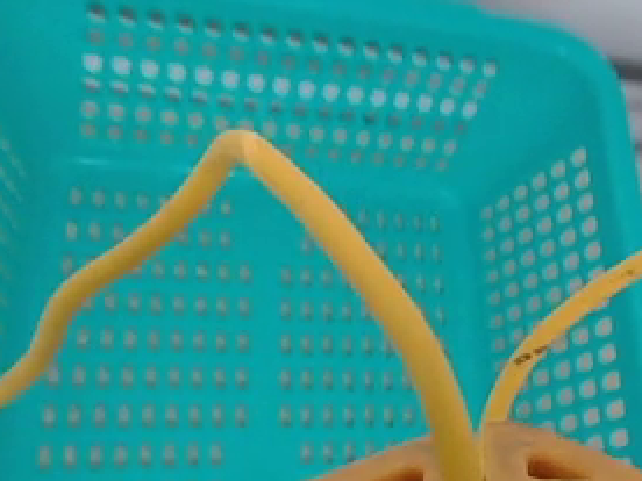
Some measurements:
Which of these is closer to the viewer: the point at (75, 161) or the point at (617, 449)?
It's the point at (617, 449).

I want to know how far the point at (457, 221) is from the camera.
The point at (457, 221) sits about 44.5 cm away.

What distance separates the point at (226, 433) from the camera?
It's 39.0 cm away.

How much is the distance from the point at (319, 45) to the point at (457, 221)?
About 12.3 cm, straight-line.

